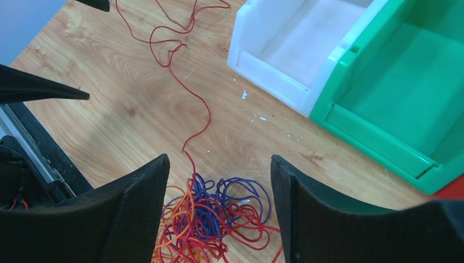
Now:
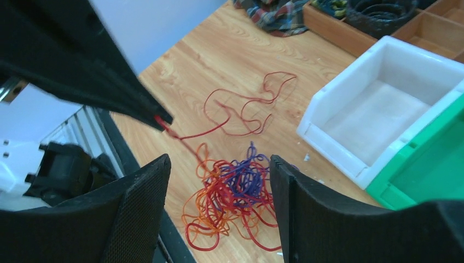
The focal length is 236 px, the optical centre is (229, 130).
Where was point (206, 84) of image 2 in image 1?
[123, 30]
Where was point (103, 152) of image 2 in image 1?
[7, 134]
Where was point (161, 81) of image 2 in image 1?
[69, 36]
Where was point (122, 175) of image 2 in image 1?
[36, 157]
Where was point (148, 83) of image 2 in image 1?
[52, 41]
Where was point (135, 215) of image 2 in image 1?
on the gripper
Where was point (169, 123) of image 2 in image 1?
moved
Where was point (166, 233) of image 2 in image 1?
hidden
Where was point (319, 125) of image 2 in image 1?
[254, 54]
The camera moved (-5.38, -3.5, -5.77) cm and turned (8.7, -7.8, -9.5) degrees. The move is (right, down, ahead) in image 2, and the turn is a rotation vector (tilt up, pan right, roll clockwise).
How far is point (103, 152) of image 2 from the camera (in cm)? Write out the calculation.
In image 1: (7, 134)
Lens distortion: small
Without the rotation = (7, 134) rotated by (-8.7, 7.8, 9.5) degrees = (60, 137)
Shift in x = 60 − 103 = -43 px
Pixels from centre = 60 − 229 = -169 px
Depth = (focal length × move right − pixels from centre × move ahead) ÷ shift = (236 × (-5.38) − (-169) × (-5.77)) ÷ (-43) = (-1269.68 − 975.13) ÷ (-43) = -2244.81 ÷ (-43) = 52.2 cm
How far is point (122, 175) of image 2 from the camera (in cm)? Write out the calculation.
In image 1: (36, 157)
Lens distortion: small
Without the rotation = (36, 157) rotated by (-8.7, 7.8, 9.5) degrees = (77, 162)
Shift in x = 77 − 122 = -45 px
Pixels from centre = 77 − 229 = -152 px
Depth = (focal length × move right − pixels from centre × move ahead) ÷ shift = (236 × (-5.38) − (-152) × (-5.77)) ÷ (-45) = (-1269.68 − 877.04) ÷ (-45) = -2146.72 ÷ (-45) = 47.7 cm
